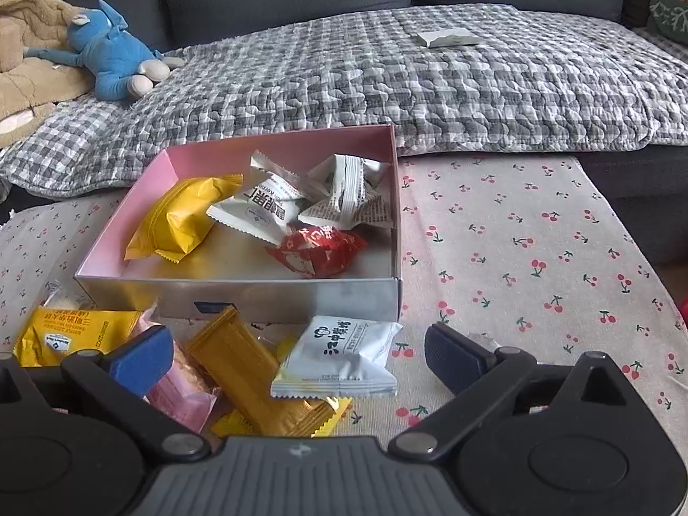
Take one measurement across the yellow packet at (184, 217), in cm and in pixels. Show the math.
Real size ≈ 5.2 cm
Edge pixels: (159, 199), (207, 233)
Size in pixels = √((207 − 159)² + (233 − 199)²) = 59 px
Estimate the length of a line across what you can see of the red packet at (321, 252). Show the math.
Real size ≈ 6.5 cm
Edge pixels: (266, 251), (356, 253)
Size in pixels = √((356 − 266)² + (253 − 251)²) = 90 px
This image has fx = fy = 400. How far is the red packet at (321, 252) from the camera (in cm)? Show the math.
Distance = focal length × real size / size in pixels = 400 × 6.5 / 90 = 28.9 cm
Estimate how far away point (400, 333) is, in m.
0.247
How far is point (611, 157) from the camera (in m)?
0.338
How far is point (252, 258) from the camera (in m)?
0.326
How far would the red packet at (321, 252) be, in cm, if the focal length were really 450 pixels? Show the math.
Distance = focal length × real size / size in pixels = 450 × 6.5 / 90 = 32.5 cm
